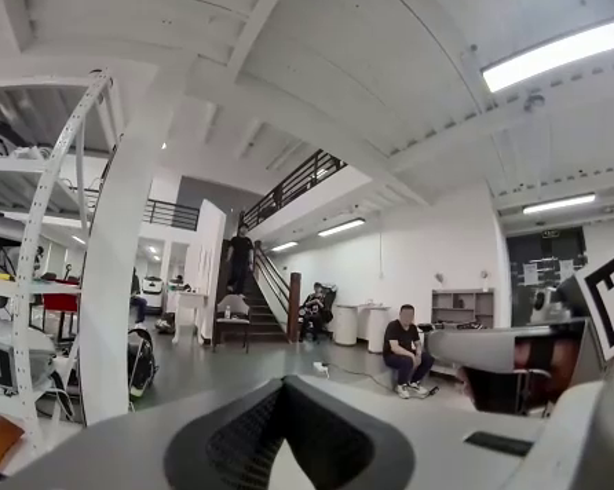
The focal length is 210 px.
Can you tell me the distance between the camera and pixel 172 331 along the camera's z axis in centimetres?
256.9

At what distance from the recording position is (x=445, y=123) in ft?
5.763

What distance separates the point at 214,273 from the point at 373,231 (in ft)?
9.446

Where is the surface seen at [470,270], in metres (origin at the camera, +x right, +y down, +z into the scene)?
(2.153, 0.263, 2.419)

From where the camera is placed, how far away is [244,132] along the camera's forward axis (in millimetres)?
5602

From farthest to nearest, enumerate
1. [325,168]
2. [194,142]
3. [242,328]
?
[194,142] → [325,168] → [242,328]

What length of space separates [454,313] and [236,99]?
3.307 m

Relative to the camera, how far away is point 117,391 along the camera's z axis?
0.605 meters

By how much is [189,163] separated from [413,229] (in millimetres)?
6292

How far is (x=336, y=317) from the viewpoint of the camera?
140.09 inches

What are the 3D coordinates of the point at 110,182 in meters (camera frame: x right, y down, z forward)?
(-0.954, -0.357, 0.766)

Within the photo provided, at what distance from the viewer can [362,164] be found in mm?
2264

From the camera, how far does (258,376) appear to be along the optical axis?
159.1 cm

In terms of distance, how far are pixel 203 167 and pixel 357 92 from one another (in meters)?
5.857

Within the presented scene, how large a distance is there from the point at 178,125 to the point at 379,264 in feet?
20.392

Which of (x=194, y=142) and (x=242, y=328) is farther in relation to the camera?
(x=194, y=142)

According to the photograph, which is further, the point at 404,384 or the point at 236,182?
the point at 236,182

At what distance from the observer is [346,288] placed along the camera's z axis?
409.8 centimetres

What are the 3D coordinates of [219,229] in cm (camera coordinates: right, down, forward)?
(-128.3, -26.2, 291.9)

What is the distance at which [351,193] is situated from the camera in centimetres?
298.0

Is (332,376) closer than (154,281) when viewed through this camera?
Yes

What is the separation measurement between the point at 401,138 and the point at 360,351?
2849 mm

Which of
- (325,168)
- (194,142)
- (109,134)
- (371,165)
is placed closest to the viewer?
(109,134)
